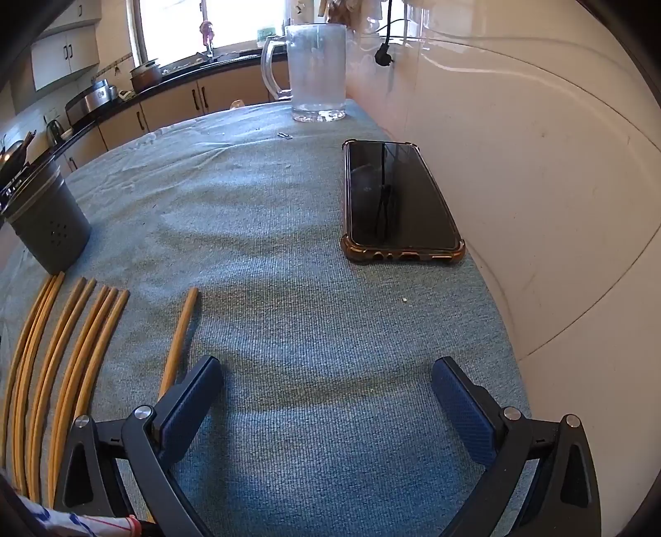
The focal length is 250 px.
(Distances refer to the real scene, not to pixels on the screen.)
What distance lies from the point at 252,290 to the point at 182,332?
4.6cm

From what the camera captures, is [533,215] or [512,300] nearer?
[533,215]

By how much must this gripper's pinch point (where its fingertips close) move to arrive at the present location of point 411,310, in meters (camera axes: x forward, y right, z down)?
(0.000, 0.045, -0.023)

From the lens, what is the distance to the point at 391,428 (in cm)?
9.5

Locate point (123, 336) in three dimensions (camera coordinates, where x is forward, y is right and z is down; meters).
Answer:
(0.119, -0.127, 0.032)

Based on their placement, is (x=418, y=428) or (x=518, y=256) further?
(x=518, y=256)

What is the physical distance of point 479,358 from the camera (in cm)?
11.2

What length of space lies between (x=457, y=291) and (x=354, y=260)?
6.5cm

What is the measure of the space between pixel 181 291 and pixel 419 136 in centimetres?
44.7

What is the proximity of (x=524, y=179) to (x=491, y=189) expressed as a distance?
0.059 meters

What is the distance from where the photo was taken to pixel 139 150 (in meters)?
0.301

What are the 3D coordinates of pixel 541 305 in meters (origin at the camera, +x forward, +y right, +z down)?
(0.190, 0.221, 0.020)

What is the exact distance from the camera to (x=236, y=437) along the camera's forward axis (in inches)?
3.65

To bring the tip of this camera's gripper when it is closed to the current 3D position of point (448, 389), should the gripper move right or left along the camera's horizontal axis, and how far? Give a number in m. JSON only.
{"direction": "right", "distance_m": 0.049}

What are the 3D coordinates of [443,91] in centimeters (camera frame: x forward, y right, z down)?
(26.6, 17.6, -29.1)

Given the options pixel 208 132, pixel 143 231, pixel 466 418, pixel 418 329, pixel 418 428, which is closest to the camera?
pixel 466 418

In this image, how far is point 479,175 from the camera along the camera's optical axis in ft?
0.843

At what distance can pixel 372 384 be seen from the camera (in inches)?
4.23

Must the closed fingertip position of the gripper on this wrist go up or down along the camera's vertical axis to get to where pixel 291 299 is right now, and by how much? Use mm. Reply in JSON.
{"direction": "up", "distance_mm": 29}

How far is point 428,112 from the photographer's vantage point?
32.9 cm

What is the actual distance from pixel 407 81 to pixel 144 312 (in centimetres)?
54.1

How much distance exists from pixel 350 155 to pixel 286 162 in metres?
0.061

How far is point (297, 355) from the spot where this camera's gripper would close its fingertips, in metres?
0.020

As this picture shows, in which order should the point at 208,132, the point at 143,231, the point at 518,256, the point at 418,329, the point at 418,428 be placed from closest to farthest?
1. the point at 418,428
2. the point at 418,329
3. the point at 143,231
4. the point at 518,256
5. the point at 208,132

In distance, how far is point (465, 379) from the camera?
0.271 ft

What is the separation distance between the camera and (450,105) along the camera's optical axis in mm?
265

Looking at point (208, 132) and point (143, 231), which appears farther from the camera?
point (208, 132)
